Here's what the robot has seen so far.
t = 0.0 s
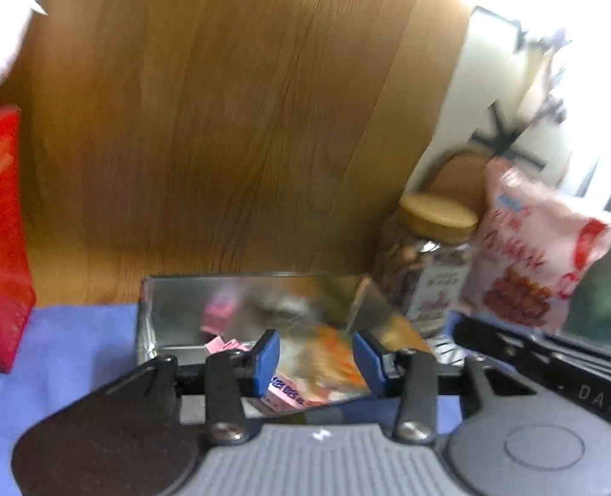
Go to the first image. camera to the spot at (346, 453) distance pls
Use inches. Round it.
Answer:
2 inches
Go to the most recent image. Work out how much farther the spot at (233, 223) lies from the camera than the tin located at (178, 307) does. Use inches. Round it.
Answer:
4 inches
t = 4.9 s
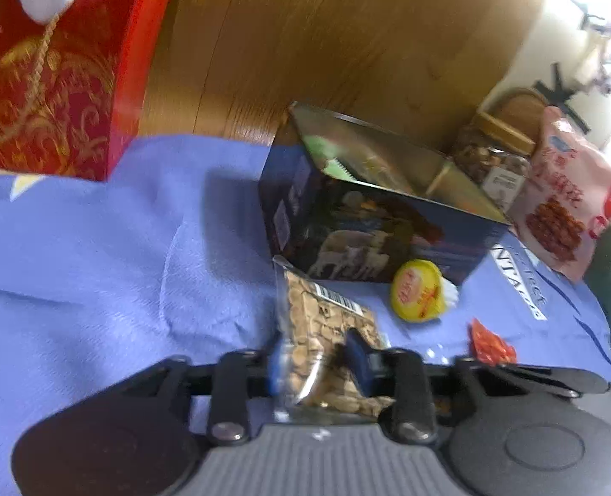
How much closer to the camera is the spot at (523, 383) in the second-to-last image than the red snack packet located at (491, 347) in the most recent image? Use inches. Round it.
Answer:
6 inches
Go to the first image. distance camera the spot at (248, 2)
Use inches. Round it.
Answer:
8 inches
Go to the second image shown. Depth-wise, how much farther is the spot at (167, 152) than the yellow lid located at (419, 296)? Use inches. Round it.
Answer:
2 inches
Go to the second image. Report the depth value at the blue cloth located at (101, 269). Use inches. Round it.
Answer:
6 inches
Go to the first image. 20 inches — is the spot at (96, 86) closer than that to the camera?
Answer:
yes
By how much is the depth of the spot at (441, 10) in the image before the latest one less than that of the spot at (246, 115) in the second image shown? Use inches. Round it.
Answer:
4 inches
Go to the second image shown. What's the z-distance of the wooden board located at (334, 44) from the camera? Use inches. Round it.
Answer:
12 inches
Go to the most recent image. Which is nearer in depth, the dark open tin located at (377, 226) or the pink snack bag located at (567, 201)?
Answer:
the dark open tin
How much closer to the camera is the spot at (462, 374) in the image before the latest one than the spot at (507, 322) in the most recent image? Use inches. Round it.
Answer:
7 inches
